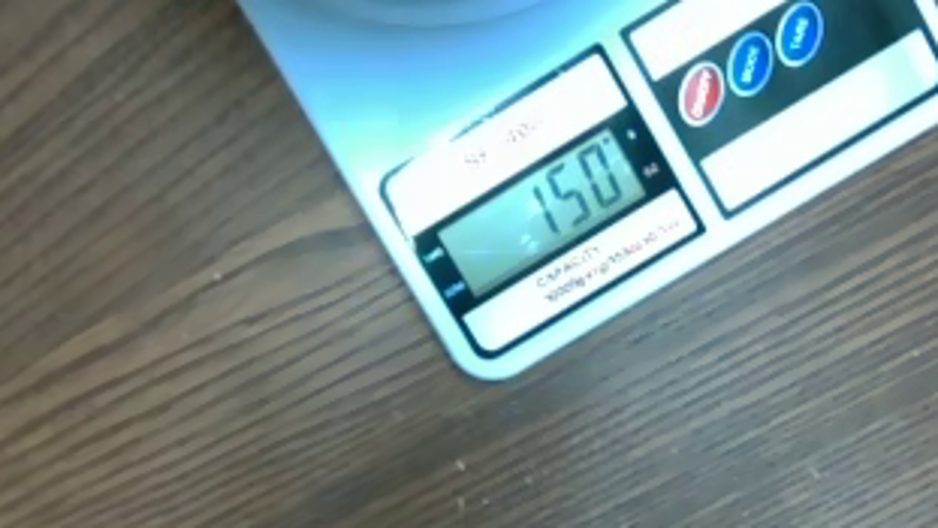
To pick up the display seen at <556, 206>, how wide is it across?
2.0 centimeters
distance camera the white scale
25.1 centimeters
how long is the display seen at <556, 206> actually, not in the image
5.2 centimeters
